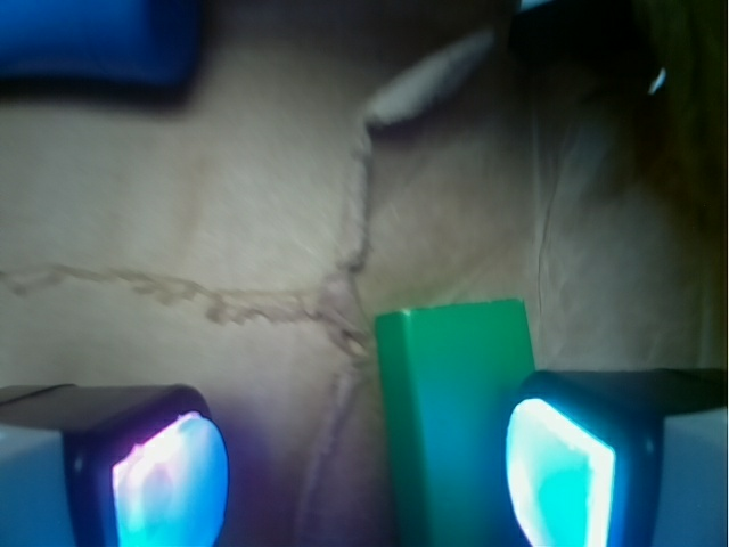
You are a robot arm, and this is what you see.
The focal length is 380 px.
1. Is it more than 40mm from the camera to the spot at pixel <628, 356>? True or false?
True.
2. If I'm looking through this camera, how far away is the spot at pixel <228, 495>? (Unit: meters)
0.075m.
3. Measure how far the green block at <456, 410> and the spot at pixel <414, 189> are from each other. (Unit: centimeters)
4.8cm.
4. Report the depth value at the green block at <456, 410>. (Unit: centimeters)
6.7cm.
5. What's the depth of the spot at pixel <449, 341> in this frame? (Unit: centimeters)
6.9cm.
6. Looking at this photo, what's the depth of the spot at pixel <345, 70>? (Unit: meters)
0.094m.
